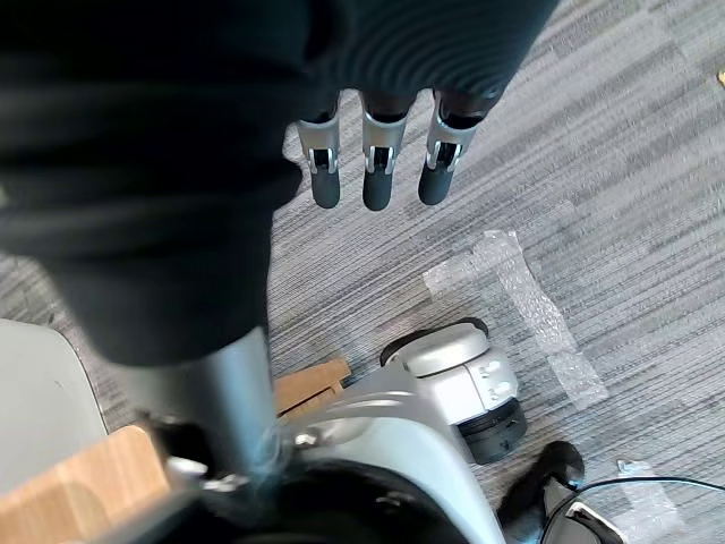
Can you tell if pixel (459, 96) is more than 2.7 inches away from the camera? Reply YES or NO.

YES.

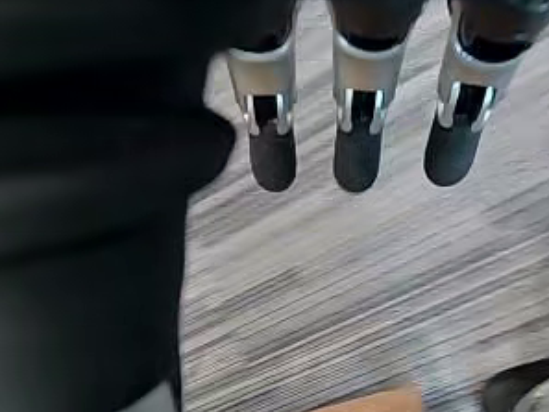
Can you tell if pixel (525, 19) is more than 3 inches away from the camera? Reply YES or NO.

YES.

